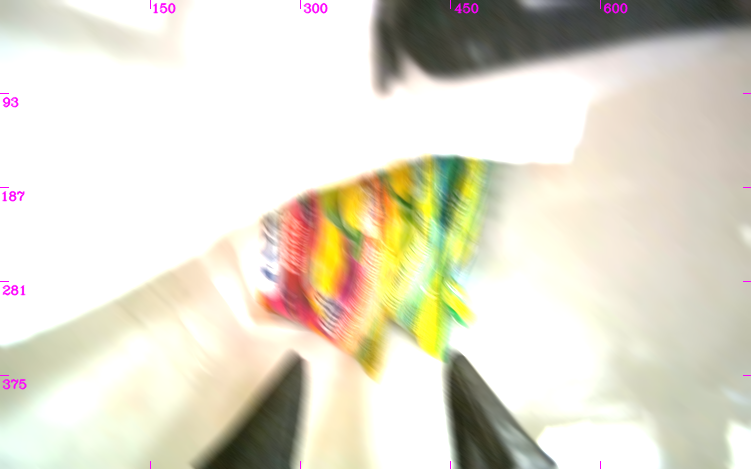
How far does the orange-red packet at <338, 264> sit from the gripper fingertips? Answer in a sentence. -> The gap is 0.10 m.
